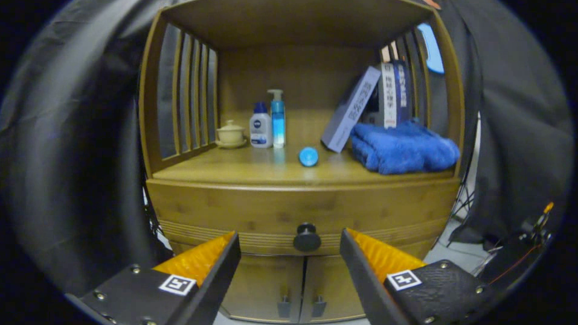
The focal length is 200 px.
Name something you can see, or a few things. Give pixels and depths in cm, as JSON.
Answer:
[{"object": "countertop", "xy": [237, 167], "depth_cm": 34.2}, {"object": "folded blue towel", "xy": [403, 148], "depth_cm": 25.9}, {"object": "dark round drawer knob", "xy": [307, 237], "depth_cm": 24.6}, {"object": "blue pump bottle", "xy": [278, 119], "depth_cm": 52.8}, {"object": "lidded cup", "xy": [231, 134], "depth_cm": 50.8}]

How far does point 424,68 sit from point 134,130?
36.48 inches

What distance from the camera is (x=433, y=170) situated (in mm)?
264

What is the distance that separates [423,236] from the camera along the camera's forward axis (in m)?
0.281

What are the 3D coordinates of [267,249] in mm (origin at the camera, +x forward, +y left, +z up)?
(294, 36, -163)

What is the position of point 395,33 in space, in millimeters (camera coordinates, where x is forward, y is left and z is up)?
(356, -282, 394)

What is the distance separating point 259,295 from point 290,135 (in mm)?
515

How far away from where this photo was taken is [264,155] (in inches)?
17.07

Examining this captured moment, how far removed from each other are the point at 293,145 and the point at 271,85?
0.225 m

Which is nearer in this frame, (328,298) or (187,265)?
(187,265)

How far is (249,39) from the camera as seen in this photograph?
45.8 centimetres

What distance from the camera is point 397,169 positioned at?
264 millimetres

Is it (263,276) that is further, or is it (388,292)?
(263,276)

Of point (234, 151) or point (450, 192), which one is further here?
point (234, 151)

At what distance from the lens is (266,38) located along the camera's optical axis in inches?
18.32

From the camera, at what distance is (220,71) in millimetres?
553

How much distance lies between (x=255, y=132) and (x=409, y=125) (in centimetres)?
38.5

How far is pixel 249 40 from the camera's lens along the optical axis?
0.467m
